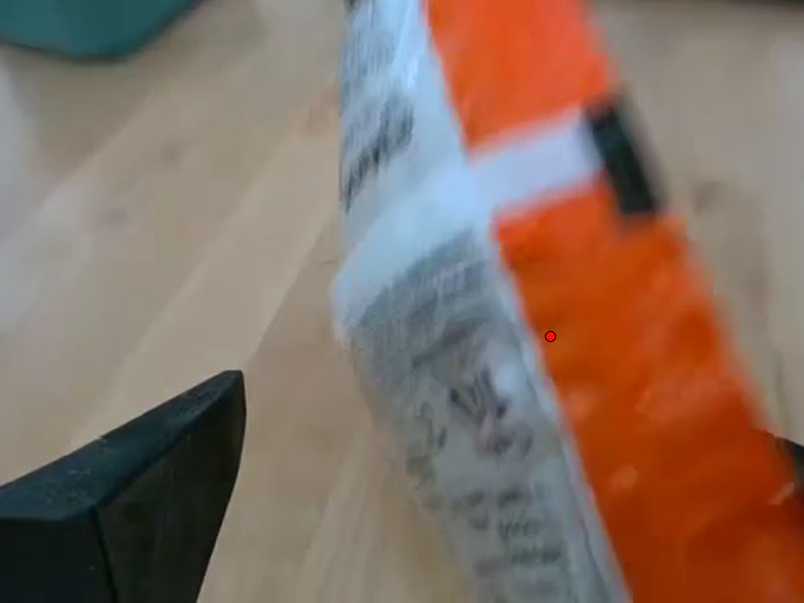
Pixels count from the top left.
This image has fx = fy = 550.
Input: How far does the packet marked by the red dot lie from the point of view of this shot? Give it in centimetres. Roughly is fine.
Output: 6 cm.
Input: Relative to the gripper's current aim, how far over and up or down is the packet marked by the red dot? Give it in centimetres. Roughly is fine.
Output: Right: 1 cm, up: 3 cm.
